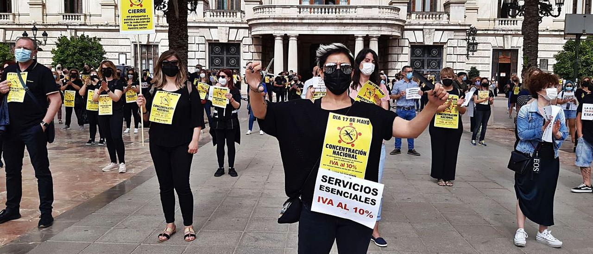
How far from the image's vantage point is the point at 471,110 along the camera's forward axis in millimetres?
13414

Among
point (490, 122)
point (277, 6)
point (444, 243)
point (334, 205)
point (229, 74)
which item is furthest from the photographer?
point (277, 6)

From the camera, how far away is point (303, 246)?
299 cm

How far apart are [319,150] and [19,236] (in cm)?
399

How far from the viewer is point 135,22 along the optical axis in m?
9.84

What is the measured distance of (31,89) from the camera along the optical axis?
17.7 ft

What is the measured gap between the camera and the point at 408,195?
23.2ft

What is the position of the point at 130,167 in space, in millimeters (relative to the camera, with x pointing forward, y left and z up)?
(9109, 3225, -789)

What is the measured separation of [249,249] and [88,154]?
7.22m

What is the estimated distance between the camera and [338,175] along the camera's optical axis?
2904mm

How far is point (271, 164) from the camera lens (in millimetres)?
9477

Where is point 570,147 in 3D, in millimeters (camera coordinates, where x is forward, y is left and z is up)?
(12648, -7410, -557)

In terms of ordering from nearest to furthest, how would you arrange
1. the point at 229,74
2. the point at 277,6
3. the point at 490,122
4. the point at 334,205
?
the point at 334,205
the point at 229,74
the point at 490,122
the point at 277,6

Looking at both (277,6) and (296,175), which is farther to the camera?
(277,6)

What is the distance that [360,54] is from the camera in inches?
196

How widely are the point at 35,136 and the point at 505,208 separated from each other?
611 centimetres

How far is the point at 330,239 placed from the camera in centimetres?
297

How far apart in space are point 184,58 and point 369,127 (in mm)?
13140

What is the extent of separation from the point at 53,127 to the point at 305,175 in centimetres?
416

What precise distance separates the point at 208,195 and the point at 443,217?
3346mm

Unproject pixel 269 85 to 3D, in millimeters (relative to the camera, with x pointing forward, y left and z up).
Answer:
(16688, 950, 1479)

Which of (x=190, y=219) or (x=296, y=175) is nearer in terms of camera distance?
(x=296, y=175)

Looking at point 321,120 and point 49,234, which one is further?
point 49,234
